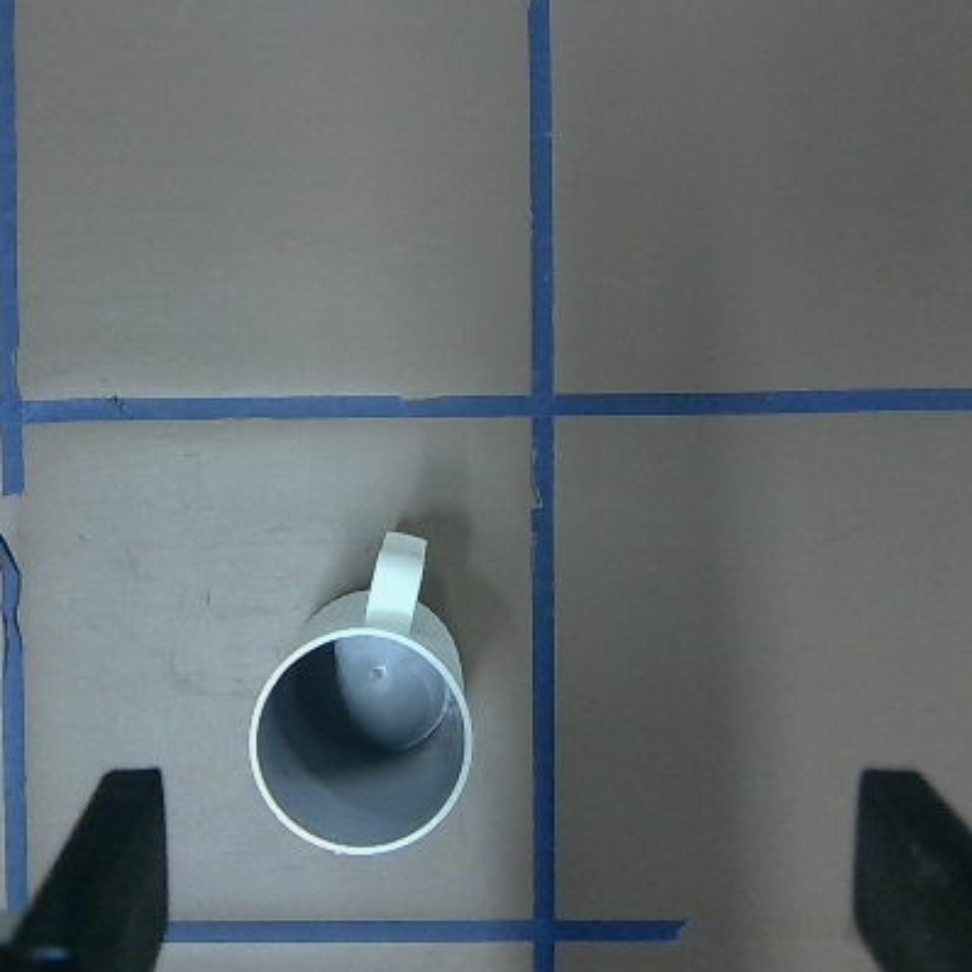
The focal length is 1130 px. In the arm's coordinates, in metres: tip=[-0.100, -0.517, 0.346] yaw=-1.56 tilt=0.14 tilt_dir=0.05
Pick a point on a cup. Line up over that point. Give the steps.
Cup: at (362, 726)
Where the gripper would land: (454, 540)
Error right in the image ≈ -0.044 m
Error up in the image ≈ -0.085 m
Image right, in the arm's axes = (cos(yaw), sin(yaw)) = (cos(-1.56), sin(-1.56)) = (0.011, -1.000)
Image up, in the arm's axes = (-sin(yaw), cos(yaw)) = (1.000, 0.011)
Move = error right · image right + error up · image up = -0.044 · (0.011, -1.000) + (-0.085) · (1.000, 0.011) = (-0.085, 0.043) m
New position = tip + move = (-0.100, -0.517) + (-0.085, 0.043) = (-0.185, -0.474) m
Length of the move = √((-0.085)² + 0.043²) = 0.095 m
Already lined up (within 0.02 m)? 0.095 ≥ 0.02, so no
